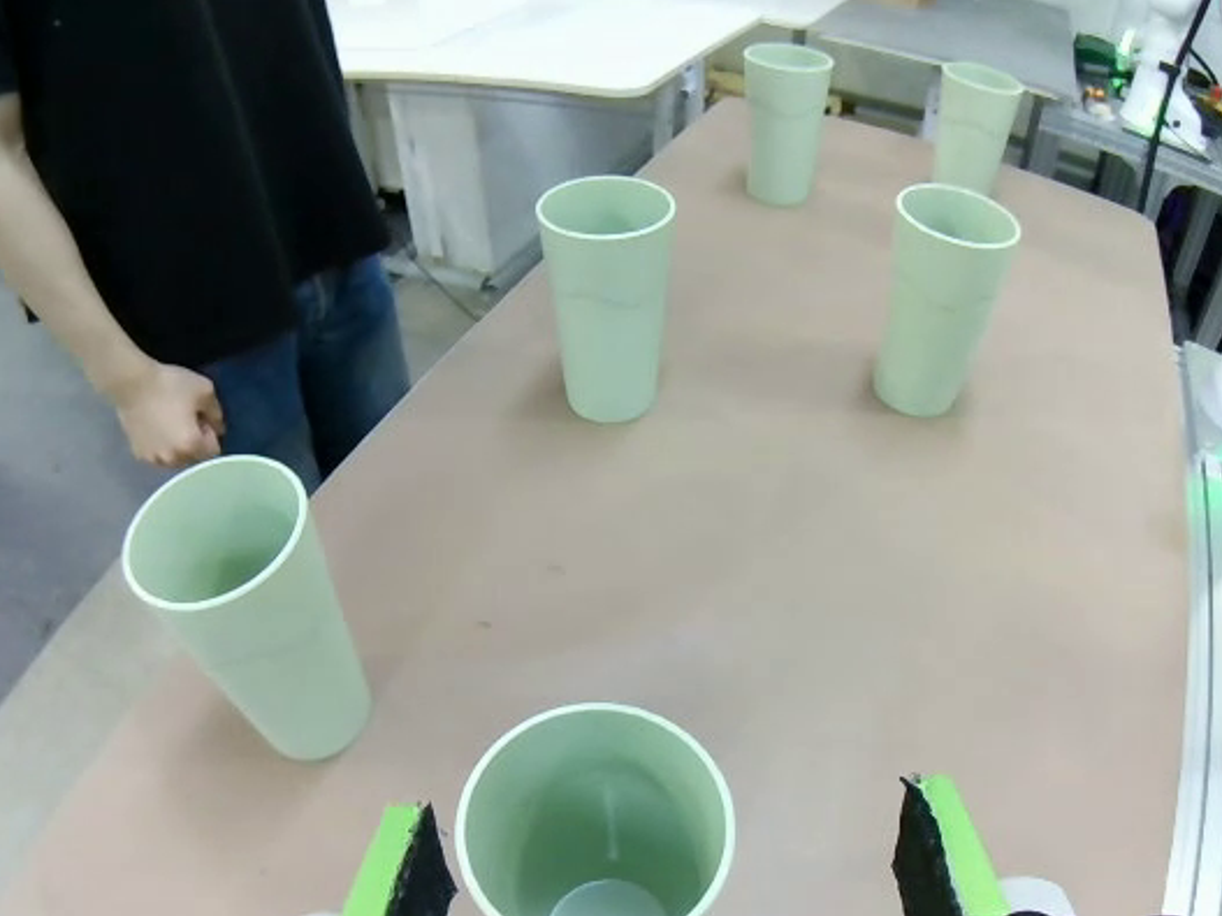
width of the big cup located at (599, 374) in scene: 7 centimeters
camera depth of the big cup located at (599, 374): 57 centimeters
